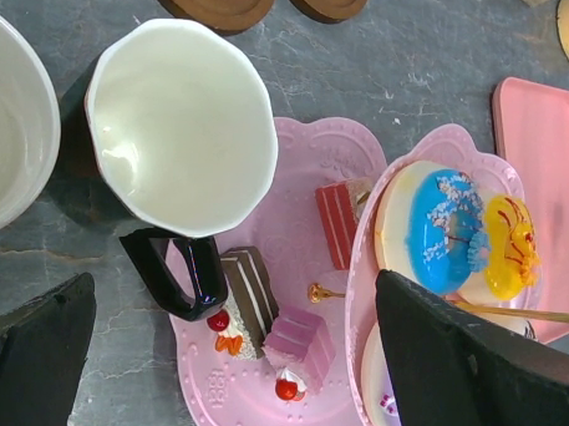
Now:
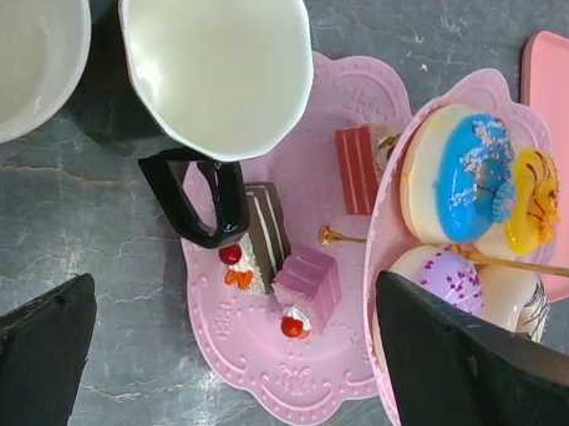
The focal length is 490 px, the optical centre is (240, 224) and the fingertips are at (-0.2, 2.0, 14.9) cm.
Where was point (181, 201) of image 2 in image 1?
[164, 274]
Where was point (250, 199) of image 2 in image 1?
[234, 265]
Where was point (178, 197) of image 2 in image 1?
[161, 270]
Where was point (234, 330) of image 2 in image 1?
[229, 397]
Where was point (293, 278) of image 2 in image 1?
[282, 340]
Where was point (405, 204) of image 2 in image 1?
[380, 262]
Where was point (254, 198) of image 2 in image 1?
[238, 263]
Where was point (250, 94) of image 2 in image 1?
[221, 168]
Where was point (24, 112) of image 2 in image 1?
[7, 199]
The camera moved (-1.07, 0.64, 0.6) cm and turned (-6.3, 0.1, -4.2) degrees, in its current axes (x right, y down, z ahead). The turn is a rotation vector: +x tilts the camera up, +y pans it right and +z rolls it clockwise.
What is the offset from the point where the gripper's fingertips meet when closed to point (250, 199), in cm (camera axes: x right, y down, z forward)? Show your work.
In image 1: (234, 265)
Lens distortion: small
Without the rotation = (234, 265) rotated by (6.3, -0.1, 4.2) degrees = (232, 210)
Parallax in x = 232 - 250 = -18 px
Pixels from centre = 232 - 240 = -8 px
Depth = (focal length * move right - pixels from centre * move ahead) / parallax = (490 * (-1.07) - (-8) * 0.6) / (-18) = (-524.3 - (-4.8)) / (-18) = -519.5 / (-18) = 28.9 cm
Right of the camera = (x - centre x) * depth / focal length = (250 - 240) * 28.9 / 490 = 0.6 cm
Down from the camera = (y - centre y) * depth / focal length = (199 - 224) * 28.9 / 490 = -1.5 cm
From the fingertips = (right, down, depth) - fingertips = (0.6, -1.5, 28.9) - (-0.2, 2.0, 14.9) = (0.8, -3.5, 14.0) cm
Is that point where the fingertips would close? no
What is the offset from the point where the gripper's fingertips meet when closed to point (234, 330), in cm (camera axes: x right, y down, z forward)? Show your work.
In image 1: (229, 397)
Lens distortion: small
Without the rotation = (229, 397) rotated by (6.3, -0.1, 4.2) degrees = (218, 337)
Parallax in x = 218 - 234 = -16 px
Pixels from centre = 218 - 240 = -22 px
Depth = (focal length * move right - pixels from centre * move ahead) / parallax = (490 * (-1.07) - (-22) * 0.6) / (-16) = (-524.3 - (-13.2)) / (-16) = -511.1 / (-16) = 31.9 cm
Right of the camera = (x - centre x) * depth / focal length = (234 - 240) * 31.9 / 490 = -0.4 cm
Down from the camera = (y - centre y) * depth / focal length = (330 - 224) * 31.9 / 490 = 6.9 cm
From the fingertips = (right, down, depth) - fingertips = (-0.4, 6.9, 31.9) - (-0.2, 2.0, 14.9) = (-0.2, 4.9, 17.0) cm
Is that point where the fingertips would close? no
